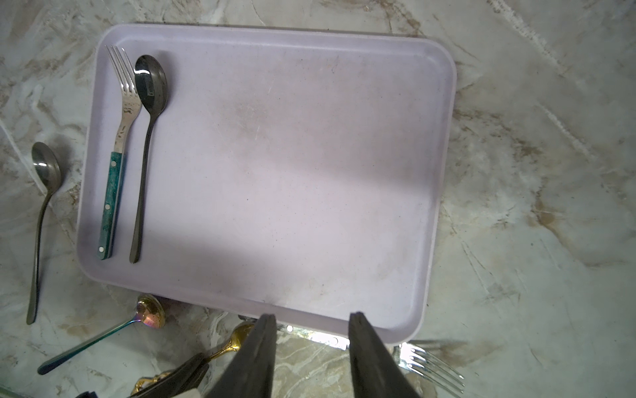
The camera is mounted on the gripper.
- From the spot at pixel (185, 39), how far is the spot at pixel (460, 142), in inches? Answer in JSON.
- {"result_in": 12.1}
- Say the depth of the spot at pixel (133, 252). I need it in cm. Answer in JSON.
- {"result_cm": 25.4}
